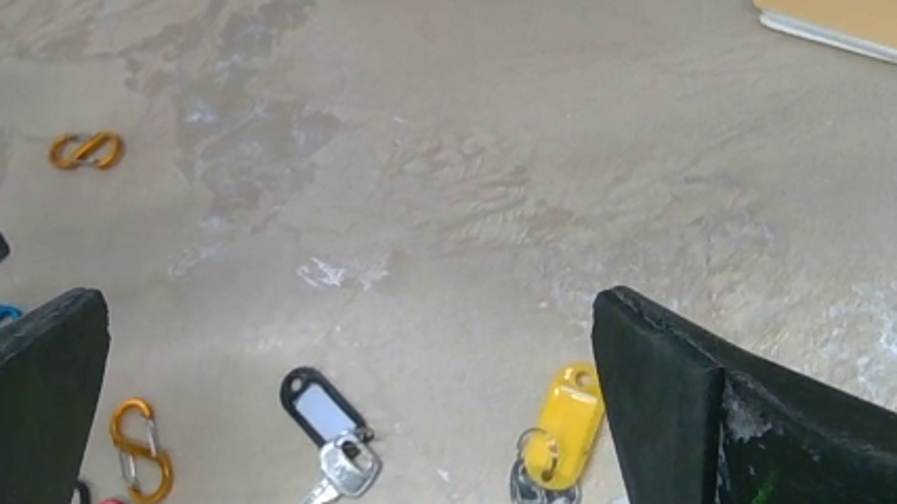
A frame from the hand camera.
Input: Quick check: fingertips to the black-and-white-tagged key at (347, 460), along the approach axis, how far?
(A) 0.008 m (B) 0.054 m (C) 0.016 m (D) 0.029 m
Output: B
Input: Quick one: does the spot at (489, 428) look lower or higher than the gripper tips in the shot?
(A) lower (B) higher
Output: A
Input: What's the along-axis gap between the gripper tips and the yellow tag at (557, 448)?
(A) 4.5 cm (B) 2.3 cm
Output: A
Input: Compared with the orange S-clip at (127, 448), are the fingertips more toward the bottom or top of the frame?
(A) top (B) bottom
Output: A
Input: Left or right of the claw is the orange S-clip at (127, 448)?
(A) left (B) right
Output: A
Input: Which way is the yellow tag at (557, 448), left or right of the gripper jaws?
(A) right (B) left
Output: A
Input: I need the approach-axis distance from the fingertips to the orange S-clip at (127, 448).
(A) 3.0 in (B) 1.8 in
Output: A
